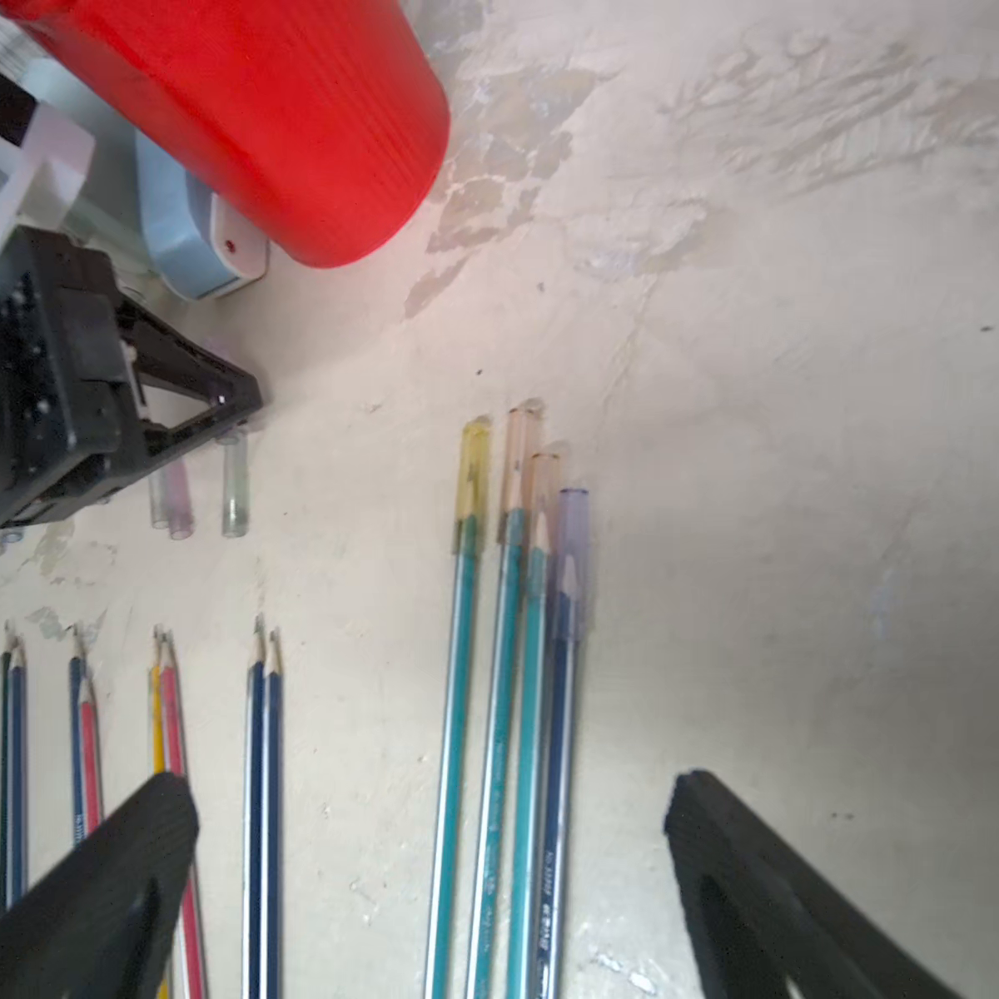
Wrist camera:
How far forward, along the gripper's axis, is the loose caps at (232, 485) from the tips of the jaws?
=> 183 millimeters
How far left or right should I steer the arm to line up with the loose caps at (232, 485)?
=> Left 98 millimeters
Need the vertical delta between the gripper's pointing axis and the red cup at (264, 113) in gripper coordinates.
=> Up 113 millimeters
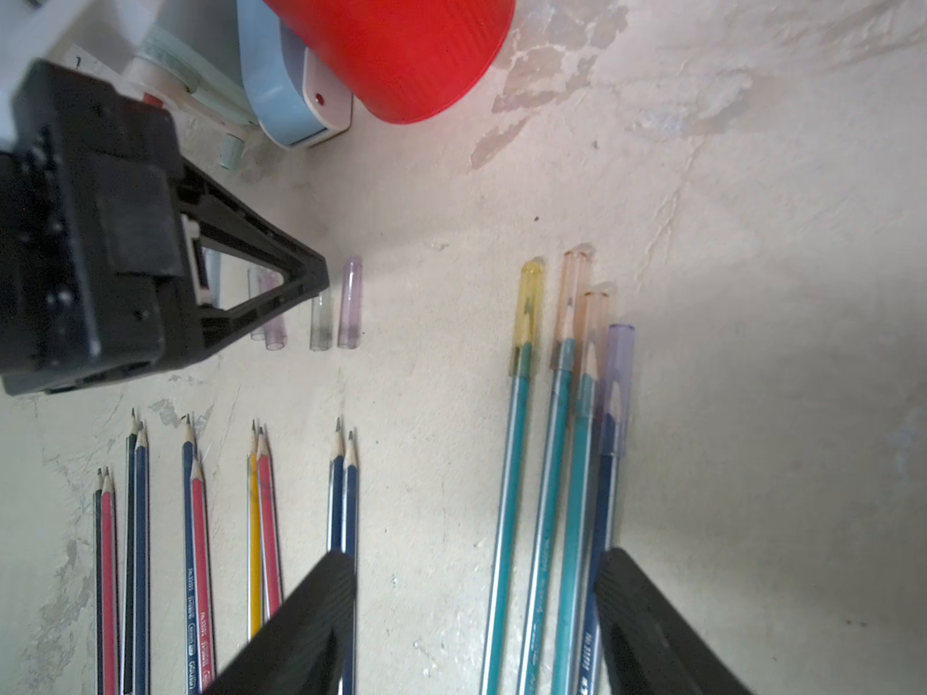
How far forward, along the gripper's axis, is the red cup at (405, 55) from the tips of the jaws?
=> 171 millimeters
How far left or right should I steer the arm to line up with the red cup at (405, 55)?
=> Left 35 millimeters
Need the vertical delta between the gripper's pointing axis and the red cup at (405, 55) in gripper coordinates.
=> Up 122 millimeters
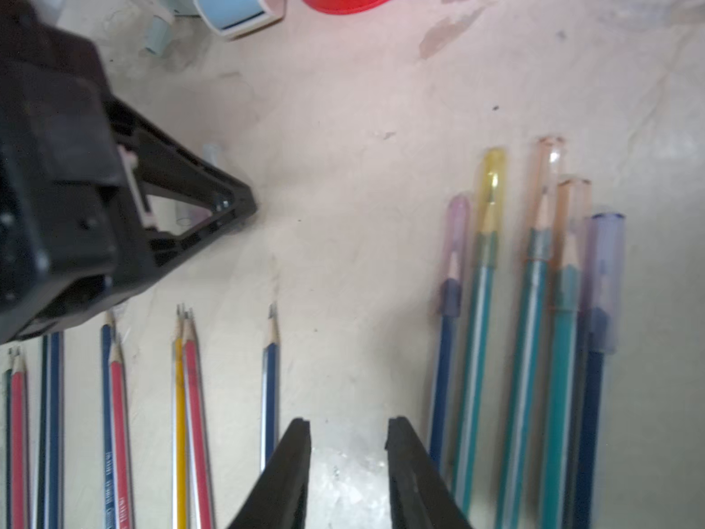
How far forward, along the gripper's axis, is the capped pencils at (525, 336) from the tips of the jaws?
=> 31 millimeters
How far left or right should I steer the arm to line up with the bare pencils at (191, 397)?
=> Left 85 millimeters
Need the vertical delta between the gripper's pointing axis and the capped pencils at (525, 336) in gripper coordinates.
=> Up 14 millimeters
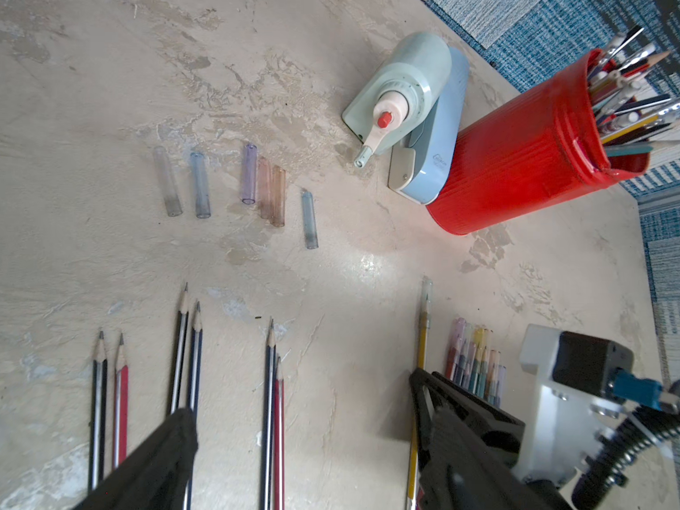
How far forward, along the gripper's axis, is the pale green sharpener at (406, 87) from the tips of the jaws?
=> 204 millimeters
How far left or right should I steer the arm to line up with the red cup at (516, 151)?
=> Right 166 millimeters
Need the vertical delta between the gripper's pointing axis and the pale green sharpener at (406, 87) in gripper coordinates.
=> Up 95 millimeters
